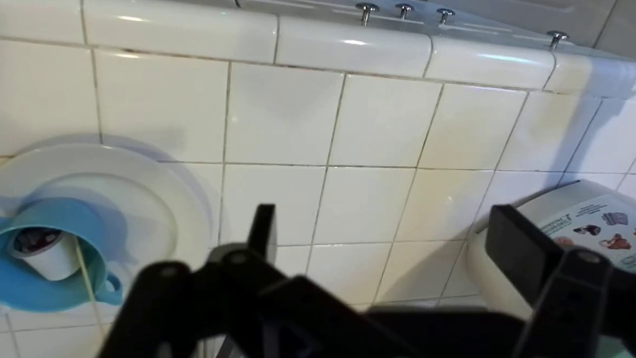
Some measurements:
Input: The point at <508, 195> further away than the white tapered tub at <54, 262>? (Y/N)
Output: Y
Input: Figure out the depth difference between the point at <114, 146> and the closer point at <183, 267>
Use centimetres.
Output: about 23.4 cm
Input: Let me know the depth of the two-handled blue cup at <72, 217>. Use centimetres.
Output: about 33.4 cm
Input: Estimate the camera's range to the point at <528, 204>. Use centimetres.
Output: about 52.7 cm
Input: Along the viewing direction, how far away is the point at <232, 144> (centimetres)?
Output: about 39.2 cm
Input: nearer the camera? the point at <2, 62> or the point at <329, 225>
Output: the point at <2, 62>
